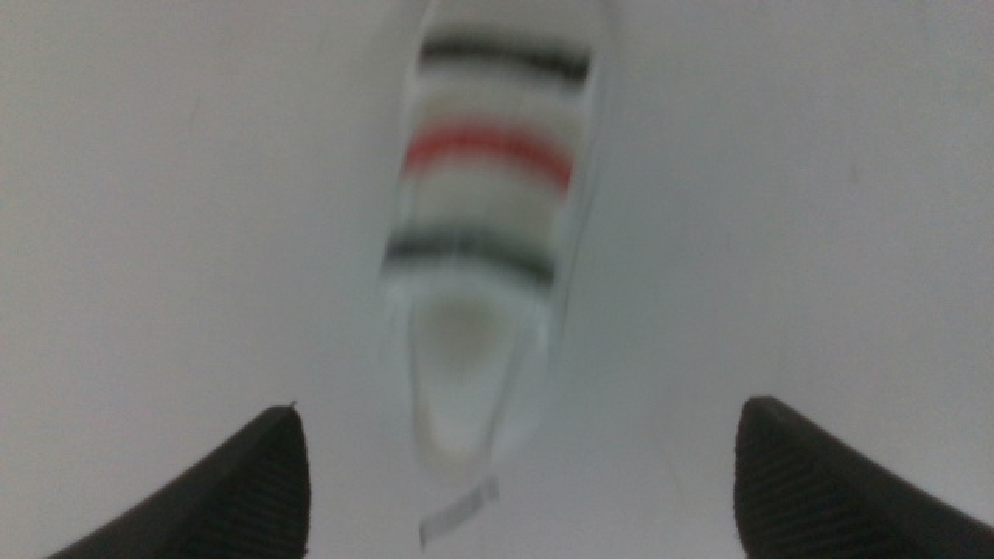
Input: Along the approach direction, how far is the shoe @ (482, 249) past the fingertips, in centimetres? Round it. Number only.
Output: 7
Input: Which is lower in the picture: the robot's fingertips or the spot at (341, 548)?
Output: the spot at (341, 548)
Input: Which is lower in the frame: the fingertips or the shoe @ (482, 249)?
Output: the fingertips
